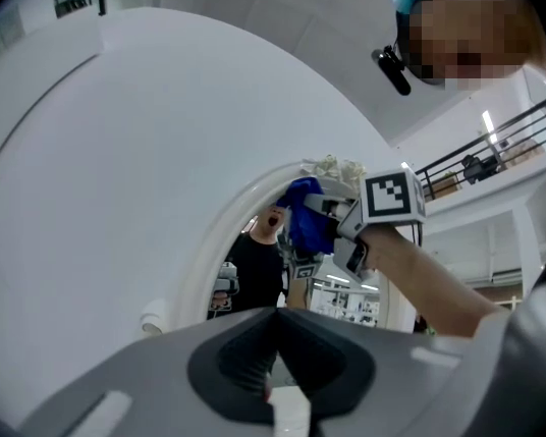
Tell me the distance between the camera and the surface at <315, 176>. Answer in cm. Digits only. 32.1
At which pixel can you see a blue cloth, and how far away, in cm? <307, 225>, 29.1 cm
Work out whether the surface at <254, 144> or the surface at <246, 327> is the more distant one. surface at <254, 144>
